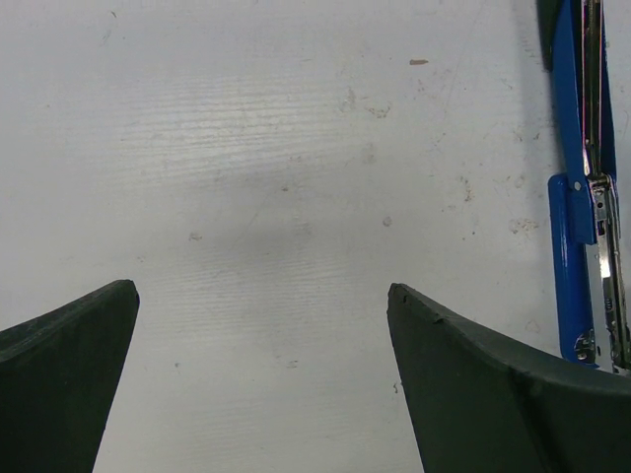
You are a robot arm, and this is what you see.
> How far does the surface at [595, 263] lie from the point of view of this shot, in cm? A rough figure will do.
~31 centimetres
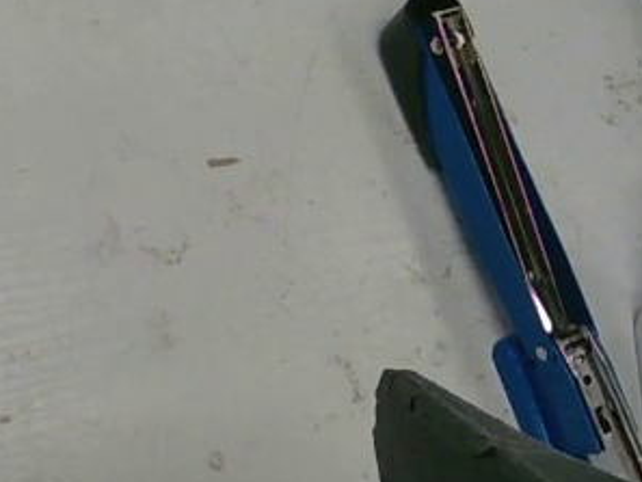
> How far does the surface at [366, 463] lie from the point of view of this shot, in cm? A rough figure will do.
~36 centimetres
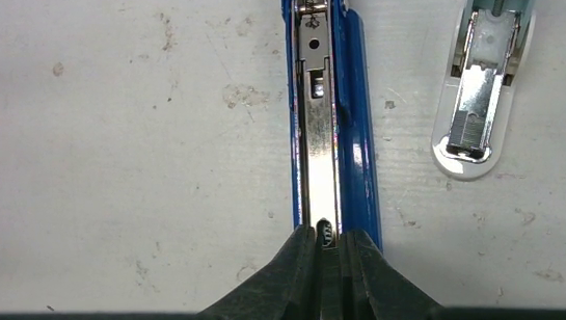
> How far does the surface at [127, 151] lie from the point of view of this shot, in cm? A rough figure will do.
~22 centimetres
